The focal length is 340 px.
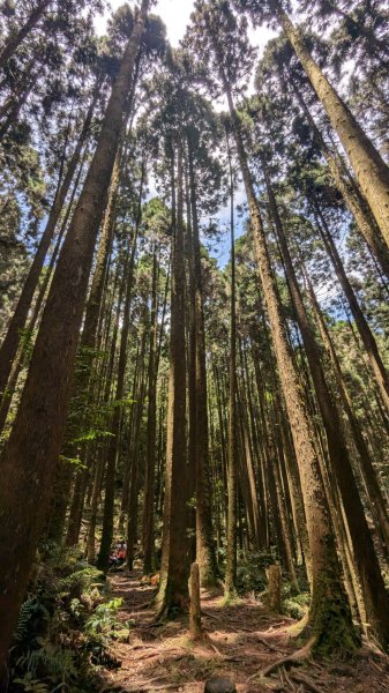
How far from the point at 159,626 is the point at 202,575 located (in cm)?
411

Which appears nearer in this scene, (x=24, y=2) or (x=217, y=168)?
(x=24, y=2)

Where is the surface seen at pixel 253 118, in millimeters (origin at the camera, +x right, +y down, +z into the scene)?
(2108, -8164, 12320)

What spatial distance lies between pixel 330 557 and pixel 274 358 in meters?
11.8

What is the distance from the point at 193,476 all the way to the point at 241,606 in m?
5.88

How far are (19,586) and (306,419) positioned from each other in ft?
16.8

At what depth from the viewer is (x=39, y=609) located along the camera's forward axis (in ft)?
13.2

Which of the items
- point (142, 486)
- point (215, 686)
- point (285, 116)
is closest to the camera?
point (215, 686)

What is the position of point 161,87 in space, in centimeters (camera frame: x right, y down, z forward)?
(-138, -1068, 1417)

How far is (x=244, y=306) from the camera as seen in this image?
17.4 meters

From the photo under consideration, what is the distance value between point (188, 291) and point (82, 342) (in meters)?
8.16

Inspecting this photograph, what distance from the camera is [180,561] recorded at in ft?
22.6

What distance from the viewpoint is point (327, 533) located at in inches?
218

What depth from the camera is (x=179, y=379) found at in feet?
27.4

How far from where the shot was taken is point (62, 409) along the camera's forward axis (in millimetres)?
3000

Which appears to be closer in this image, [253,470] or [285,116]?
[285,116]

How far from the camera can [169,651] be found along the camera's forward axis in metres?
5.18

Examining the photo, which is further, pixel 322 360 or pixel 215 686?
pixel 322 360

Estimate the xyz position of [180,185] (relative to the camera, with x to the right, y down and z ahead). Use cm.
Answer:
(-49, -566, 1210)

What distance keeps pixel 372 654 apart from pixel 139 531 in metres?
21.5

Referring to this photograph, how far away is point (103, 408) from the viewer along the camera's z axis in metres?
5.63

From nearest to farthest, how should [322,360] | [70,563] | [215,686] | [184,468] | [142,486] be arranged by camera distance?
[215,686]
[70,563]
[184,468]
[322,360]
[142,486]

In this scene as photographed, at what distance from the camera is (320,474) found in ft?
19.4
